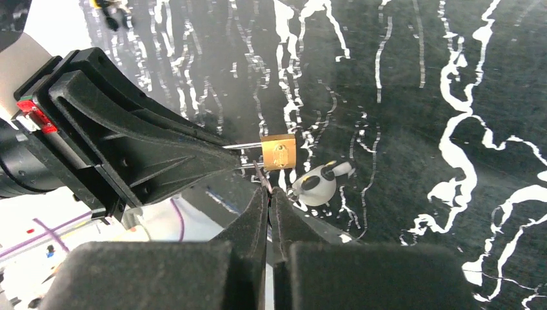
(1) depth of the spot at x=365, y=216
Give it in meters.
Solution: Around 0.242 meters
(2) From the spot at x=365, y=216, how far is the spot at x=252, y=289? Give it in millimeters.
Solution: Around 209 millimeters
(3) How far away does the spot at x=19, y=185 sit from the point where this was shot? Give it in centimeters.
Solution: Around 17.7 centimeters
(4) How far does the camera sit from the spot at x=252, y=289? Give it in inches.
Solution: Around 2.0 inches
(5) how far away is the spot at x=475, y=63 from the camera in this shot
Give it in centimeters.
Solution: Around 15.1 centimeters
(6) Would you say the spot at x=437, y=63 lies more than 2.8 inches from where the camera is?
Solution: Yes
